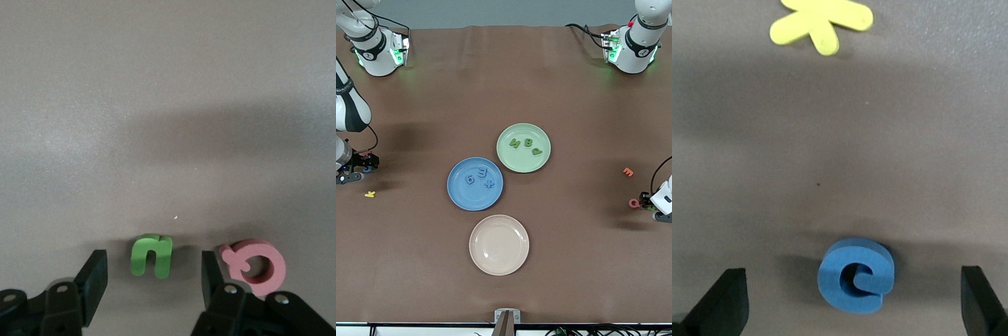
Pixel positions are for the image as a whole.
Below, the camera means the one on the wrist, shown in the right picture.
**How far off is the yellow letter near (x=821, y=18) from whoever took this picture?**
The yellow letter near (x=821, y=18) lies at roughly 133 mm from the camera.

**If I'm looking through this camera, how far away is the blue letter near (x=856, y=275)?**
Relative to the camera, the blue letter near (x=856, y=275) sits at a depth of 160 mm.

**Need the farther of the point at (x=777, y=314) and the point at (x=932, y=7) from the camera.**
Checking the point at (x=777, y=314) against the point at (x=932, y=7), the farther from the camera turns out to be the point at (x=777, y=314).

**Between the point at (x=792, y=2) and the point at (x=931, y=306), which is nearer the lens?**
Of the point at (x=931, y=306) and the point at (x=792, y=2), the one in front from the camera's view is the point at (x=792, y=2).

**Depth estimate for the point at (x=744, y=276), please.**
The point at (x=744, y=276) lies at roughly 157 mm from the camera.

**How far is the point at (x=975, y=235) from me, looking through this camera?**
The camera sees the point at (x=975, y=235) at a depth of 157 mm.

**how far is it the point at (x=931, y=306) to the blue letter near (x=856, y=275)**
The segment joining the point at (x=931, y=306) and the blue letter near (x=856, y=275) has a length of 39 mm.

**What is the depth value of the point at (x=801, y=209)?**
The photo places the point at (x=801, y=209) at a depth of 162 mm.

